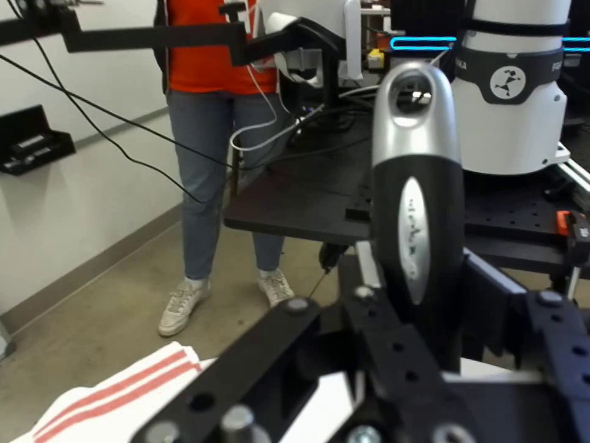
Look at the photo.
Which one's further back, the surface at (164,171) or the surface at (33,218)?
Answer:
surface at (164,171)
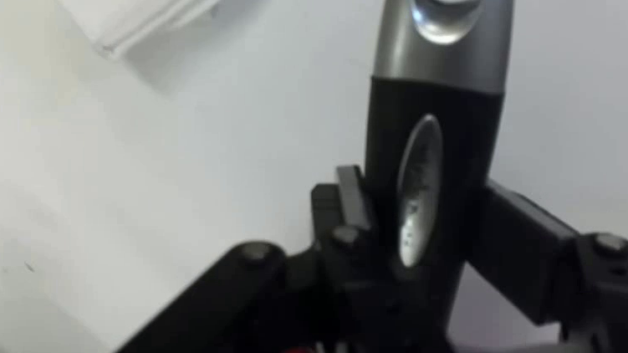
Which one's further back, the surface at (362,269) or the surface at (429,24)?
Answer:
surface at (429,24)
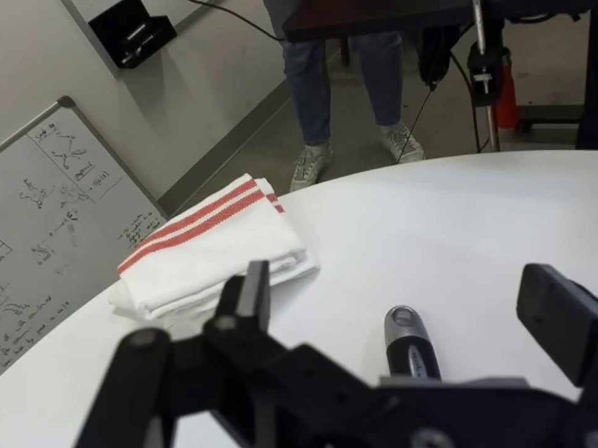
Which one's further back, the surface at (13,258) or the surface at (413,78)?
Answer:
surface at (413,78)
